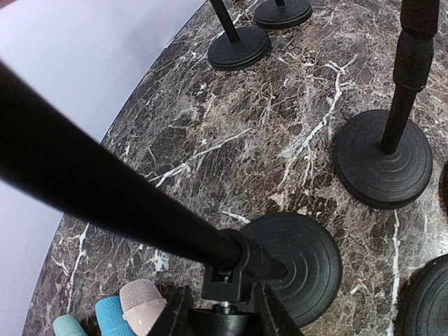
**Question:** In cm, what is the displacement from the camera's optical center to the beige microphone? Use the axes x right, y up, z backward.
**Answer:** [-7.1, -12.9, -19.6]

